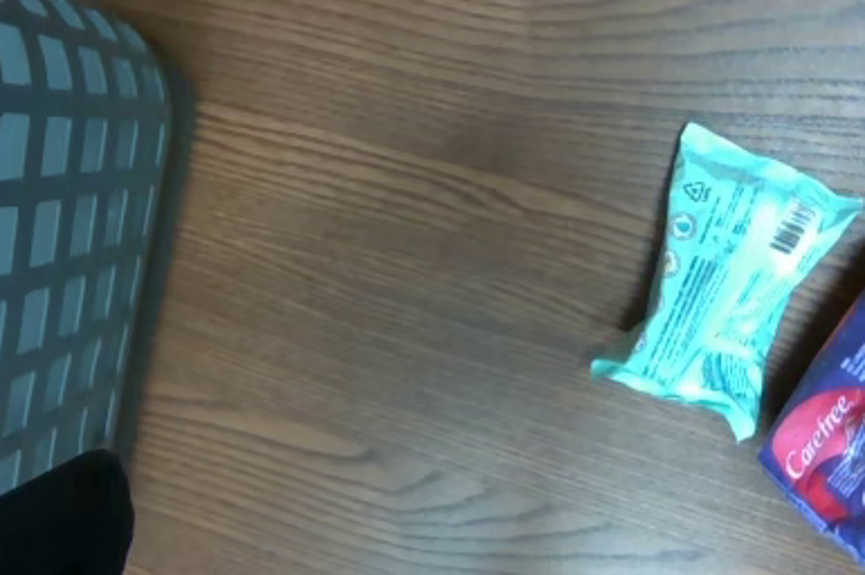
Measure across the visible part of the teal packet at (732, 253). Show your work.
Actual span ≈ 12.2 cm
Endpoints: (665, 399), (775, 160)
Span in the image = √((775 − 665)² + (399 − 160)²) = 263 px
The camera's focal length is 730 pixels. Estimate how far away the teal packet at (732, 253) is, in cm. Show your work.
Depth = focal length × actual span ÷ span in the image = 730 × 12.2 ÷ 263 = 33.9 cm
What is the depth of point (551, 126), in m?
0.36
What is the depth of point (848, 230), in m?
0.34
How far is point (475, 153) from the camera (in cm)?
37.2
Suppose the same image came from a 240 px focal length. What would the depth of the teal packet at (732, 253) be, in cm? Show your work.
Depth = focal length × actual span ÷ span in the image = 240 × 12.2 ÷ 263 = 11.1 cm
